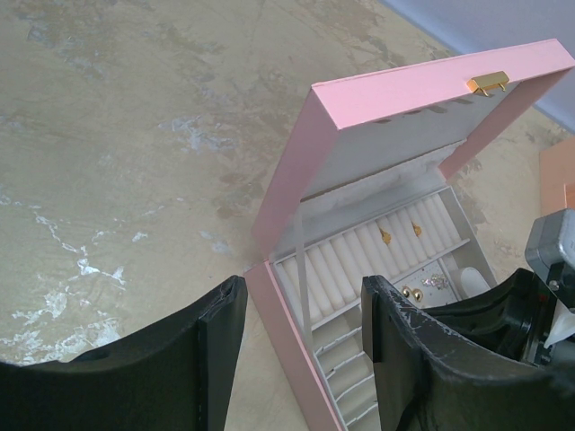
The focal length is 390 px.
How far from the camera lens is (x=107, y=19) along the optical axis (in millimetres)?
419

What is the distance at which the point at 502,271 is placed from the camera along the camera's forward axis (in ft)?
1.668

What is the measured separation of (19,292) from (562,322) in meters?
0.399

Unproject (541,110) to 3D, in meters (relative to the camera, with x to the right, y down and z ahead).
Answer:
(0.469, -0.194, 0.663)

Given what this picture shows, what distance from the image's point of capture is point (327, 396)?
30.2cm

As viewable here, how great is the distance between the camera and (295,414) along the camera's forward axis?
14.44 inches

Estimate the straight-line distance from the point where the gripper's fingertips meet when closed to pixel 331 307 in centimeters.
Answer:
19.8

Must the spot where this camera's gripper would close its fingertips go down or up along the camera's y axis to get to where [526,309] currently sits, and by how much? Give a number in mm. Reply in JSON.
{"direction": "down", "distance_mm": 37}

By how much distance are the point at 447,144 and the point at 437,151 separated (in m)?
0.016

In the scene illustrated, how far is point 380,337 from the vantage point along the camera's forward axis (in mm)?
113

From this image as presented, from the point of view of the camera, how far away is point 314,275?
0.340 m

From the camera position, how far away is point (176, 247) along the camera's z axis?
37.7cm

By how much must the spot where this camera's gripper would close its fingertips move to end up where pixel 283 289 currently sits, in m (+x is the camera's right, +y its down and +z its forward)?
(-0.011, 0.035, 0.175)

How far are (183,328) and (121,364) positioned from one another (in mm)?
27

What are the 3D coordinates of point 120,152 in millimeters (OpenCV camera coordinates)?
(-157, -60, 385)

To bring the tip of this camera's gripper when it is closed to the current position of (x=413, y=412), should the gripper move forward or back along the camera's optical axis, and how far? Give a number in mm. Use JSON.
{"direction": "back", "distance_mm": 77}

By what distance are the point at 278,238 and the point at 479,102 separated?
0.617 feet

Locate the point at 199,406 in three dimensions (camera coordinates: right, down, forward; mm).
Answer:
(-20, 45, 92)

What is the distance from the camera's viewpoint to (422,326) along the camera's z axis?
0.298 feet

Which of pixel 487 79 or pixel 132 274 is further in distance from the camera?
pixel 132 274

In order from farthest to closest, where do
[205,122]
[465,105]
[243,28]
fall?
1. [243,28]
2. [205,122]
3. [465,105]

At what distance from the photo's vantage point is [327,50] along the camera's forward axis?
51.1 cm

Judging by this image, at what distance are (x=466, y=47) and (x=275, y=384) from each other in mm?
595

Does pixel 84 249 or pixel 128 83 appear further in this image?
pixel 128 83

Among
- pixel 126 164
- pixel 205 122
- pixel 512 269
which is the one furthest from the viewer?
pixel 512 269

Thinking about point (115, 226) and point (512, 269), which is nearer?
point (115, 226)
